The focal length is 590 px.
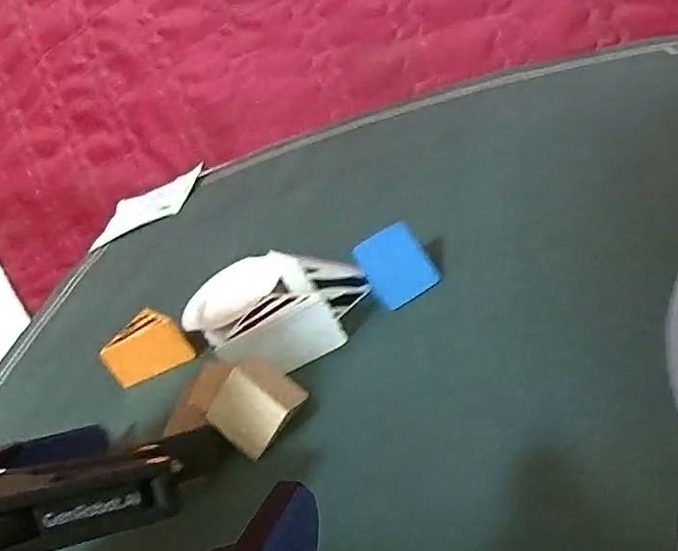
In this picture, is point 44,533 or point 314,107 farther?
point 314,107

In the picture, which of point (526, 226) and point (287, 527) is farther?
point (526, 226)

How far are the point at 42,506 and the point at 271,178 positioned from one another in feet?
1.463

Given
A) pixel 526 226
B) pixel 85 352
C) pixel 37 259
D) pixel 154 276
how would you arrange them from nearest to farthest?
1. pixel 526 226
2. pixel 85 352
3. pixel 154 276
4. pixel 37 259

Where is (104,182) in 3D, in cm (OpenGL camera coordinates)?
(-34.5, 13.6, -80.2)

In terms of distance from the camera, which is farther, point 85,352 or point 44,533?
point 85,352

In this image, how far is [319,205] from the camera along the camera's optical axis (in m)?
0.453

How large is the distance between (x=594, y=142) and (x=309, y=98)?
1.253 ft

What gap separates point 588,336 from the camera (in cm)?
21.5

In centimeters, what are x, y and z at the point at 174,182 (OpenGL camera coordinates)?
(-20.7, 11.5, -70.8)

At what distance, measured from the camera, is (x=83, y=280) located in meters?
0.599

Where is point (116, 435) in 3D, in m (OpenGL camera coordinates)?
(-0.131, -0.085, -0.313)

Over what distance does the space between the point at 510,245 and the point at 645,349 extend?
11.1 centimetres

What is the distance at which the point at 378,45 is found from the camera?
23.85 inches

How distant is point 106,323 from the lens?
1.526ft

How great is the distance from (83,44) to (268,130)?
1.005ft

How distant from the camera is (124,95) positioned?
727mm

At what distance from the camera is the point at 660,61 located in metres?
0.438

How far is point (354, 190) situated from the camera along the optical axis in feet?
1.472

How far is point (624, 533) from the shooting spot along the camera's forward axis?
0.463 ft

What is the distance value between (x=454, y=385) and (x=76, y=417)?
0.261m

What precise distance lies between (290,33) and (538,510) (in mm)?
589

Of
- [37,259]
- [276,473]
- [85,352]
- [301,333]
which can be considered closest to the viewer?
[276,473]
